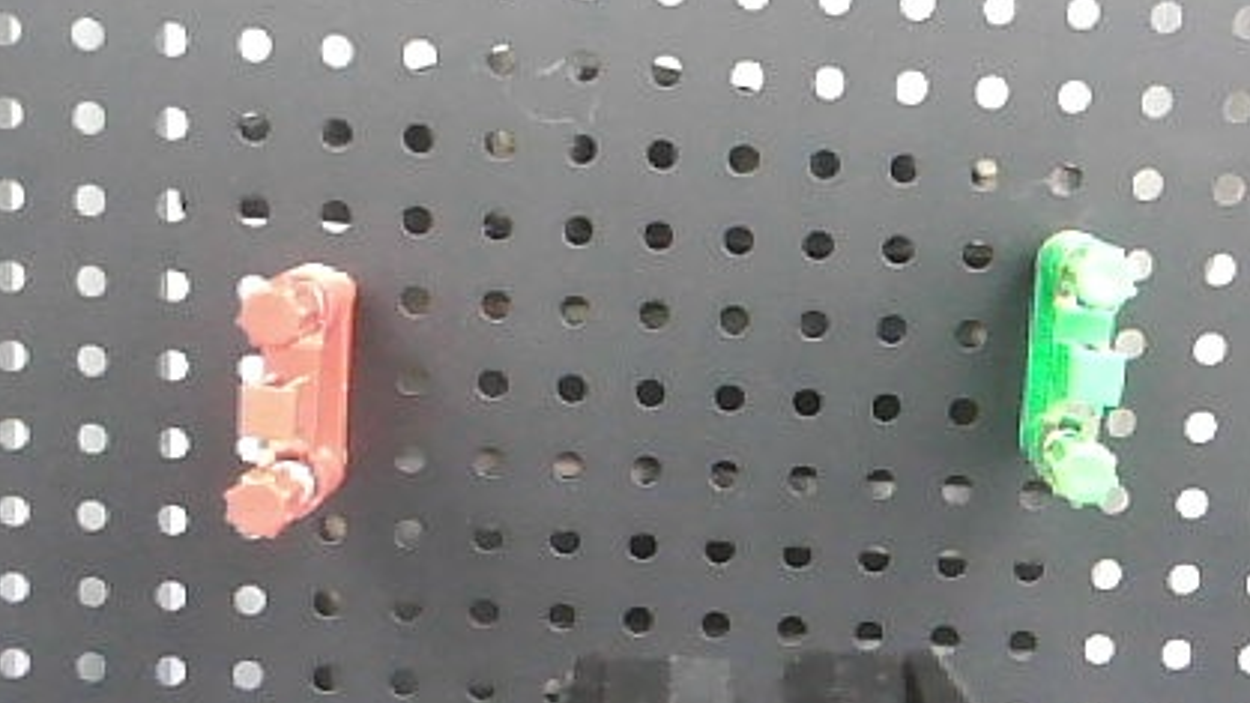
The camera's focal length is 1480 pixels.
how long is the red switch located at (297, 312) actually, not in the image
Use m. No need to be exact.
0.05m
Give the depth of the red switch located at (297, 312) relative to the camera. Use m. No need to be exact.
0.27m
